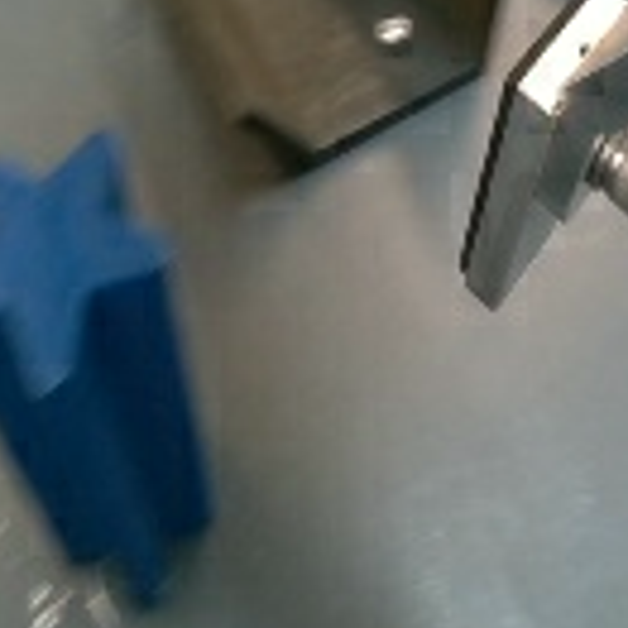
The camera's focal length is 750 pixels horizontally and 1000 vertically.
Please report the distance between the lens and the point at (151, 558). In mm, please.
200mm
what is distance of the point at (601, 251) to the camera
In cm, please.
25.5cm
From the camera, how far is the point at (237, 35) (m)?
0.266m
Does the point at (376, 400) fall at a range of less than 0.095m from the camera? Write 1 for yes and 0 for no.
0
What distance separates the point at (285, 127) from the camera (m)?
0.247m
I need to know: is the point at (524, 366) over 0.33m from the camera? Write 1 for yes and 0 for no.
0
